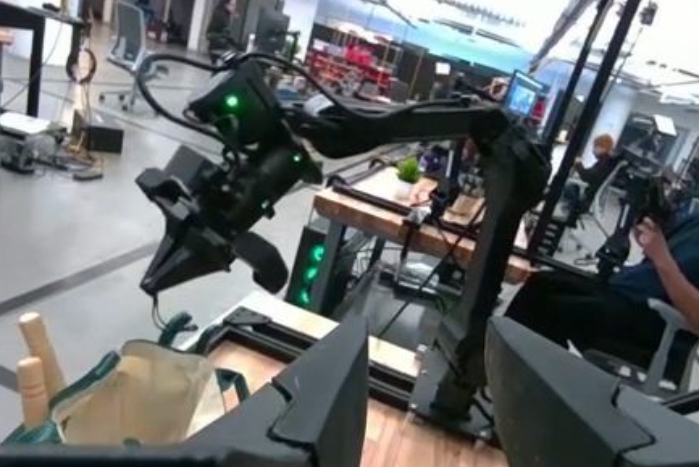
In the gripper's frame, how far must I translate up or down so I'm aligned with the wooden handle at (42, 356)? down 16.2 cm
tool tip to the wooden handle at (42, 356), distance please about 42.4 cm
